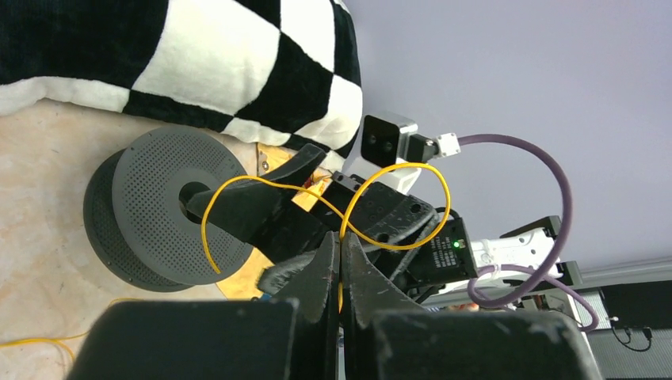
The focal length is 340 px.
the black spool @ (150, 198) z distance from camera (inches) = 15
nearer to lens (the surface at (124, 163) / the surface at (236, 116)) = surface at (124, 163)
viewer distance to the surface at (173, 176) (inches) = 16
